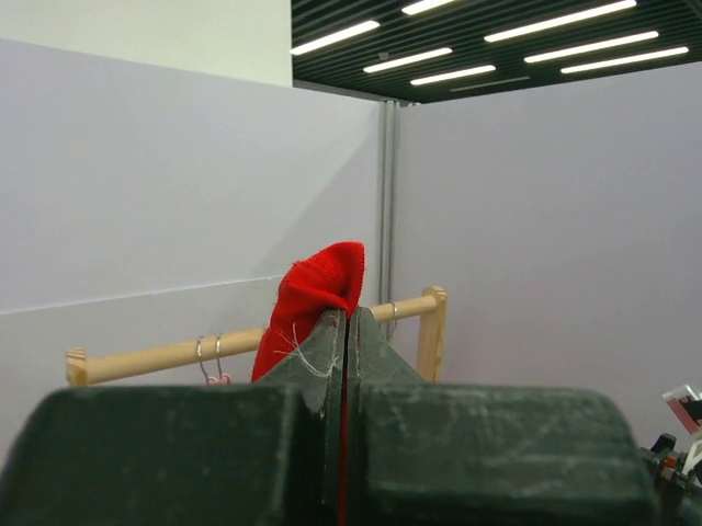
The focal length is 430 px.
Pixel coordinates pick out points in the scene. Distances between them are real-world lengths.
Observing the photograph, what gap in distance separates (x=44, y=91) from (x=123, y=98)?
0.315 ft

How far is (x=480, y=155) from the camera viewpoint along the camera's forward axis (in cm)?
82.2

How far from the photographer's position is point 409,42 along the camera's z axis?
12.143 ft

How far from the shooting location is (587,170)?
0.687 metres

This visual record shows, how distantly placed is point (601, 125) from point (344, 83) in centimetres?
448.5

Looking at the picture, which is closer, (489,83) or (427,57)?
(427,57)

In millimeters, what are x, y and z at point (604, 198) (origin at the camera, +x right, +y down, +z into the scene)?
(400, -104, 672)

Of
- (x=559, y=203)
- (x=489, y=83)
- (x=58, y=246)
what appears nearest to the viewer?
(x=58, y=246)

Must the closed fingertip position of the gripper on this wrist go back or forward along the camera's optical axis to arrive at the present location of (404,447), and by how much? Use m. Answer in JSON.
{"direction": "back", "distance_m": 0.117}

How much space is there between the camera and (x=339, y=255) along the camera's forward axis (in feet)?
0.443

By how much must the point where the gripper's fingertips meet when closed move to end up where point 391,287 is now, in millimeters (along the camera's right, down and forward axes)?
(98, 38, 880)

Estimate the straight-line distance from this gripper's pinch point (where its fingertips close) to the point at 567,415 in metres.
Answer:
0.118

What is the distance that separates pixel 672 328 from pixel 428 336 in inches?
14.14

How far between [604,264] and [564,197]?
0.127 m

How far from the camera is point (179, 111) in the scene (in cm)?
67.7

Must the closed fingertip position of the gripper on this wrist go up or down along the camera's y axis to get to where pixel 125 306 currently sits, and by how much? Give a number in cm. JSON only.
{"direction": "down", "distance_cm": 4.8}

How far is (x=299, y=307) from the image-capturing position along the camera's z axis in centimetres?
13.7

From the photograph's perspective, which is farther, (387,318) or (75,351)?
(387,318)

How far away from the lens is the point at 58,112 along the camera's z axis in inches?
22.68

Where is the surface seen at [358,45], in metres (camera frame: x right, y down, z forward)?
(0.063, -1.955, 3.813)

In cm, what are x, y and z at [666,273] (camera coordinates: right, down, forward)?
(46.1, 1.3, 62.1)

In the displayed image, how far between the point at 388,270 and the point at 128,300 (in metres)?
0.562

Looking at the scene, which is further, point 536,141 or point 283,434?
point 536,141

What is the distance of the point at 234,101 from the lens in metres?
0.733

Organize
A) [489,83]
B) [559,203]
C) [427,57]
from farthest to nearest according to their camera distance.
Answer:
[489,83]
[427,57]
[559,203]

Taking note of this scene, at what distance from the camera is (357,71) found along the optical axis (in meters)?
4.358
